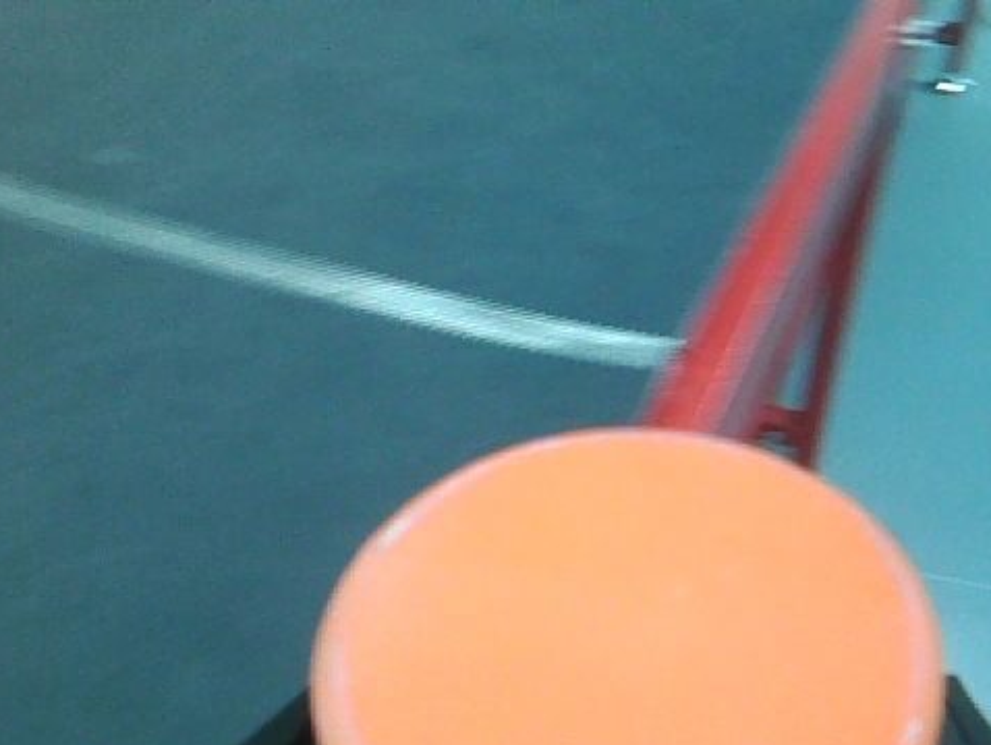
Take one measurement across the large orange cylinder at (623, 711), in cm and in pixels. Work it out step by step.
Real size ~ 4.8 cm
Edges: (312, 711), (942, 711)
Size in the image = 942 - 312 = 630 px
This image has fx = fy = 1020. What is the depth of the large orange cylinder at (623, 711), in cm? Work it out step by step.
Depth = focal length * real size / size in the image = 1020 * 4.8 / 630 = 7.8 cm
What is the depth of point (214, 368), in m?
0.544
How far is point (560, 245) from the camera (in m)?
0.605
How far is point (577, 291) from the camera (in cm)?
59.6
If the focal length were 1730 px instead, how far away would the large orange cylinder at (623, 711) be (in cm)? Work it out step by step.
Depth = focal length * real size / size in the image = 1730 * 4.8 / 630 = 13.2 cm
